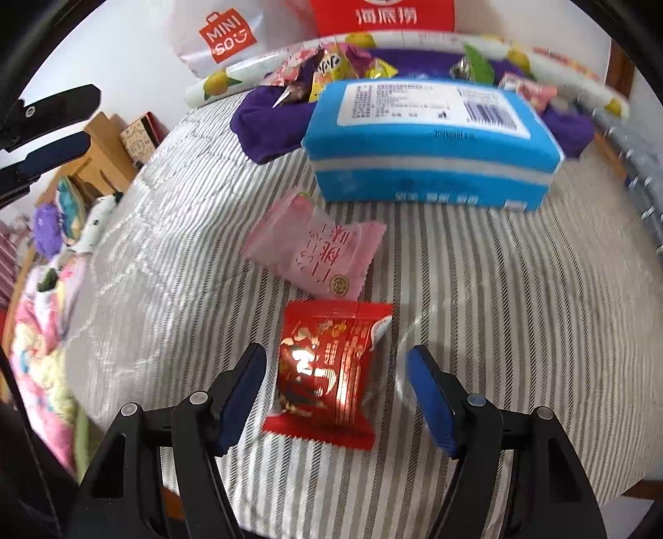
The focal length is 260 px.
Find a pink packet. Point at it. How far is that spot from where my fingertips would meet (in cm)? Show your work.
Where the fingertips would meet: at (338, 352), depth ≈ 12.9 cm
Pink packet: at (325, 257), depth ≈ 12.6 cm
Forward = object depth − fingertip depth = 12.6 − 12.9 = -0.3 cm
Right of the fingertips ≈ -0.6 cm
Down from the fingertips ≈ -4.9 cm
Distance = √(forward² + right² + down²) = √((-0.3)² + (-0.6)² + (-4.9)²) = 4.9 cm
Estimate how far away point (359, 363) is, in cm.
9.9
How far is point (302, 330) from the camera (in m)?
0.112
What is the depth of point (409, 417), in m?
0.106
